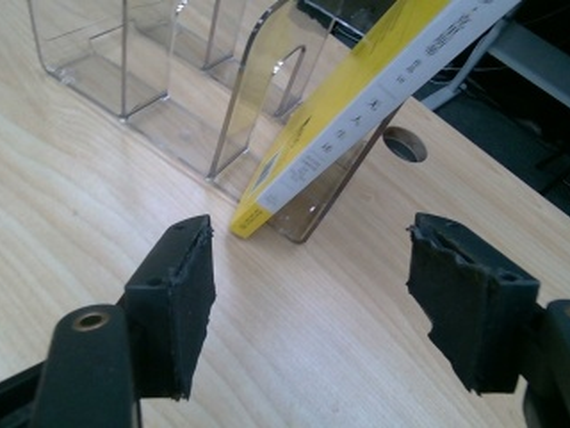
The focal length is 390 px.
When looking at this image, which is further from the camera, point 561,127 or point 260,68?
point 561,127

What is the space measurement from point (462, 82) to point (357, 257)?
68.66 inches

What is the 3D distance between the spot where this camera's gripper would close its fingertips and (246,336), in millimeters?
131

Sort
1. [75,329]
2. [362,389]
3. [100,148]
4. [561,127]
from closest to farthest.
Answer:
1. [75,329]
2. [362,389]
3. [100,148]
4. [561,127]

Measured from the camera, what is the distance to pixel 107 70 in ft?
1.024

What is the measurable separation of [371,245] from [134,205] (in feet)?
0.558

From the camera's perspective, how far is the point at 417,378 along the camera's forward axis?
0.241 metres

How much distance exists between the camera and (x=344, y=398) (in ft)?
0.721

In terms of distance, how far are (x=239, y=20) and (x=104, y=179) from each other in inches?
7.14

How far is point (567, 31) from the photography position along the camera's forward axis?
1527 millimetres

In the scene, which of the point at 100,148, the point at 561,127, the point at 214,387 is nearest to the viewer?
the point at 214,387

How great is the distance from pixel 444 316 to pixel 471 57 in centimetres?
185.8

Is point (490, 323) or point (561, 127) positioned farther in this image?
point (561, 127)

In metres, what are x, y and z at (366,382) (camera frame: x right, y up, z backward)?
(0.048, -0.100, -0.229)

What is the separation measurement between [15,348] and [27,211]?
0.265ft

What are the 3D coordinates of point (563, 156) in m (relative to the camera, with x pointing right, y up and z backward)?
(1.284, 0.267, -1.785)

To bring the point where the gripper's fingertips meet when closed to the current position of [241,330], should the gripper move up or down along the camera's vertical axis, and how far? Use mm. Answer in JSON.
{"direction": "down", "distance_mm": 61}

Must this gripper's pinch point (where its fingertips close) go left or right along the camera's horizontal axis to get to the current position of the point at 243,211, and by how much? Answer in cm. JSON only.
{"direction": "left", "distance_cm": 3.3}

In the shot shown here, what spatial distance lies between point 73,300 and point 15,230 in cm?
5.5

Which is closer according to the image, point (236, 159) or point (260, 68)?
point (260, 68)

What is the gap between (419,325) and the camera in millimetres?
264

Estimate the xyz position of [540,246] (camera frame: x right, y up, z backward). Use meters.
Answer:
(0.234, -0.030, -0.355)

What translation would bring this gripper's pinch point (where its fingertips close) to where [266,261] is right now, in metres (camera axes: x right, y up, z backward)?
(-0.020, -0.025, -0.143)

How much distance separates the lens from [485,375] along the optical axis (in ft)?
0.242

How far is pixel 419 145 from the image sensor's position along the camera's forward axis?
0.390 meters

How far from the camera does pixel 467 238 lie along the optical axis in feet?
0.280

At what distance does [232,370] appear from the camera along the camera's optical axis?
0.210m
